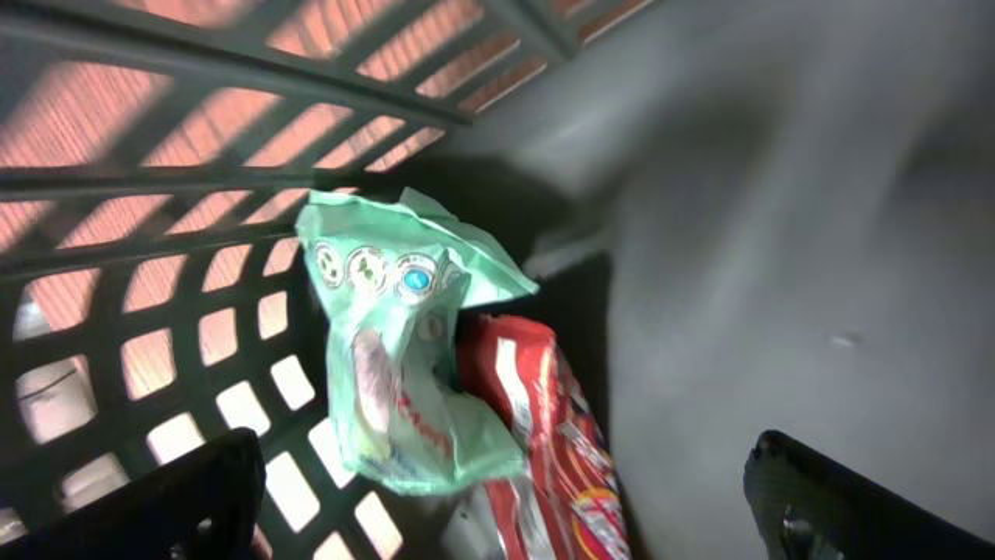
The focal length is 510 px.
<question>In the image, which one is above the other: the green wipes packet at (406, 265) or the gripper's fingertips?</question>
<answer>the green wipes packet at (406, 265)</answer>
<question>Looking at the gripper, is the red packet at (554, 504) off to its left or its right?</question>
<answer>right</answer>
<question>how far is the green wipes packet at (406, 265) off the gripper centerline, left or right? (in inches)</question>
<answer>left 1.0 inches</answer>
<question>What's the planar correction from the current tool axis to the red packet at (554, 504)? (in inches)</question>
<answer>right 0.8 inches, then down 3.1 inches</answer>
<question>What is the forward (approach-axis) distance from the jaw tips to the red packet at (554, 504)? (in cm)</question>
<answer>5.5 centimetres</answer>
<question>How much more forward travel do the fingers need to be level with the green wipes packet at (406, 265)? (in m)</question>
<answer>0.055 metres</answer>
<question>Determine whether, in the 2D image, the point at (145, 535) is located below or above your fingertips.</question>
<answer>below</answer>
